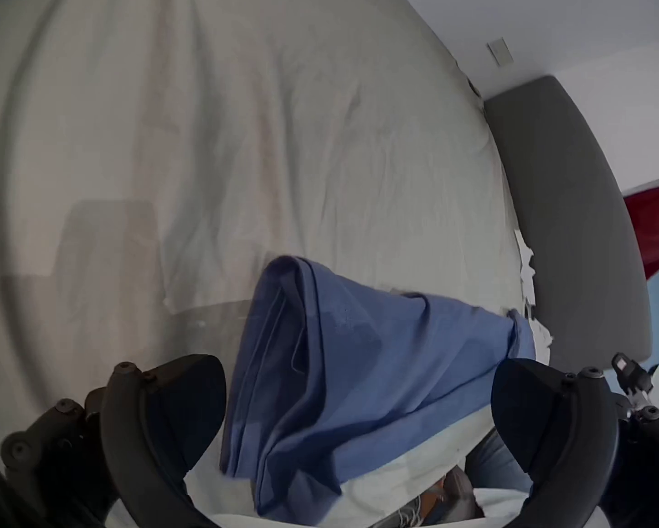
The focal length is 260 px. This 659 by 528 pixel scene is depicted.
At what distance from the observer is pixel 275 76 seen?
163 millimetres

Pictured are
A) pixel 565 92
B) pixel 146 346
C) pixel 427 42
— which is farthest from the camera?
pixel 565 92

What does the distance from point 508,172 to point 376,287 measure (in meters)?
1.177

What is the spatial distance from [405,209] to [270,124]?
0.521 feet

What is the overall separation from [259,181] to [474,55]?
1470mm

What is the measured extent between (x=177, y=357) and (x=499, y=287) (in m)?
0.567

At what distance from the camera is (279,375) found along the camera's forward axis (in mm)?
130

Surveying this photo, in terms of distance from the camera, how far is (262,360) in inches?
4.99

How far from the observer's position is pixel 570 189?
708 mm

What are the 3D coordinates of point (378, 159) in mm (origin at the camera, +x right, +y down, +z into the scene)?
(47, -102, 237)

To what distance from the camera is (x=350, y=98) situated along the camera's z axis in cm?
22.3

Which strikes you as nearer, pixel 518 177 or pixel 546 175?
pixel 546 175

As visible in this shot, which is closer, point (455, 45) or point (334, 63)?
point (334, 63)

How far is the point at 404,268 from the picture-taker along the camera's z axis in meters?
0.231

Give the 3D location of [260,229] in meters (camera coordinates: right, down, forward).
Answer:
(-0.039, -0.019, 0.142)

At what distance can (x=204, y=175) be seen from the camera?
12.3 cm

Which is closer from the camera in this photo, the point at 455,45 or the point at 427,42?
the point at 427,42

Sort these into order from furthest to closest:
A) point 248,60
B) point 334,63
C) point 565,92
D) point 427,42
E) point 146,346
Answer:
point 565,92
point 427,42
point 334,63
point 248,60
point 146,346

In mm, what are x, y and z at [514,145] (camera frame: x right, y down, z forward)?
(888, -557, 942)

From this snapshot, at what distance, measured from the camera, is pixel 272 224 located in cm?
14.8

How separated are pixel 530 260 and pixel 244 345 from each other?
3.585 ft

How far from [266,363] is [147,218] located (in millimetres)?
91

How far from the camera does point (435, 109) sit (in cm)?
41.9
